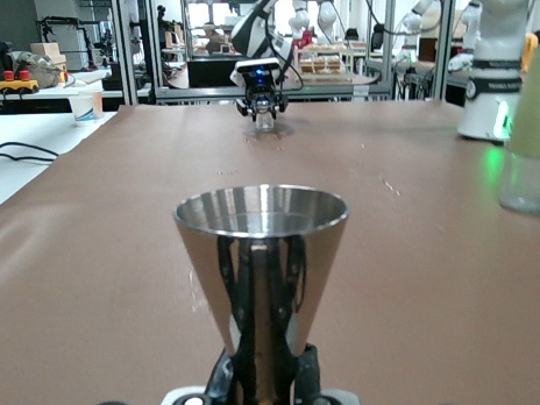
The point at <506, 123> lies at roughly 41.1 inches from the camera.
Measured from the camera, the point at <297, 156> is 38.3 inches away.
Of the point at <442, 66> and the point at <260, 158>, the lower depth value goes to the point at <260, 158>.
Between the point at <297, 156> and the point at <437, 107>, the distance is 32.3 inches.
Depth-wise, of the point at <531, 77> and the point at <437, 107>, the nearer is the point at <531, 77>.
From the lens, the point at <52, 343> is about 15.6 inches away.
